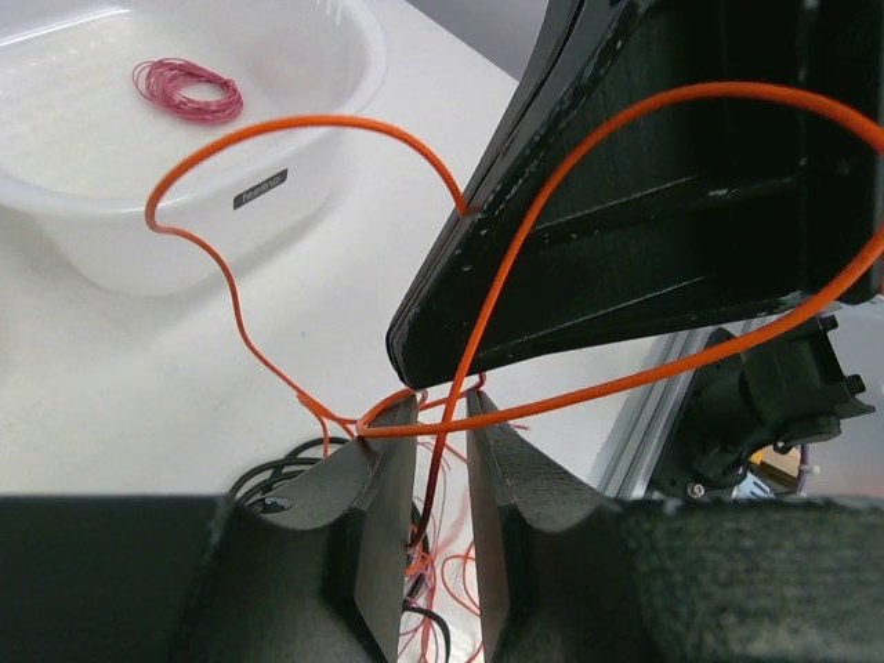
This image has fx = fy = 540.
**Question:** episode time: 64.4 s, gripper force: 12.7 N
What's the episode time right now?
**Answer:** The episode time is 64.4 s.

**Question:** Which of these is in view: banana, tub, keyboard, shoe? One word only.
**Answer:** Tub

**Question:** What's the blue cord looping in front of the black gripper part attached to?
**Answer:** The cord is orange, not blue.

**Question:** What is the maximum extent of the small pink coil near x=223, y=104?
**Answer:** 9.8 centimetres

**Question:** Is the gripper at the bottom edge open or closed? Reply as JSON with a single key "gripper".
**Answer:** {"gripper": "open"}

